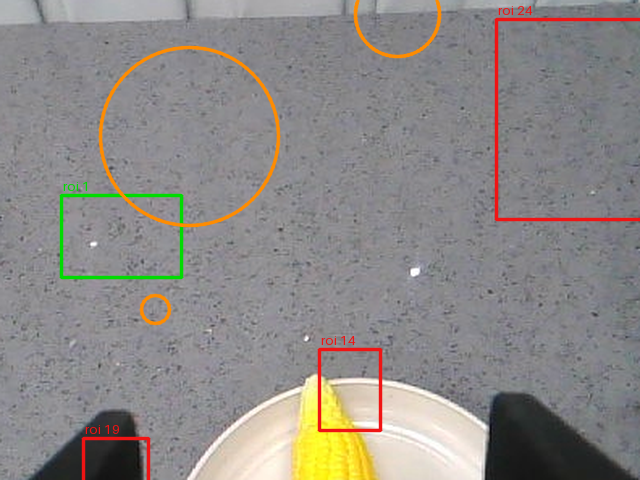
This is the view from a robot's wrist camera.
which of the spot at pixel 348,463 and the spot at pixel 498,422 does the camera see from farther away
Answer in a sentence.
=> I think the spot at pixel 348,463.
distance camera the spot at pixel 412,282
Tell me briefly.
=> Roughly 0.512 metres from the viewpoint.
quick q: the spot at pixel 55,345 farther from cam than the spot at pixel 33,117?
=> no
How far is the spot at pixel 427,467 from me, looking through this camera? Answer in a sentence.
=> The depth is 0.429 metres.
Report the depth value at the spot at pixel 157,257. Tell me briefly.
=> Roughly 0.524 metres from the viewpoint.
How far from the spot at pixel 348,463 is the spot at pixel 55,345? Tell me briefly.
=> Just about 0.204 metres.
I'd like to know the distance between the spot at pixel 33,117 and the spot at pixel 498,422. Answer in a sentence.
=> My estimate is 0.554 metres.
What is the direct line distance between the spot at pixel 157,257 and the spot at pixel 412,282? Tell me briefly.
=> 0.167 metres or so.
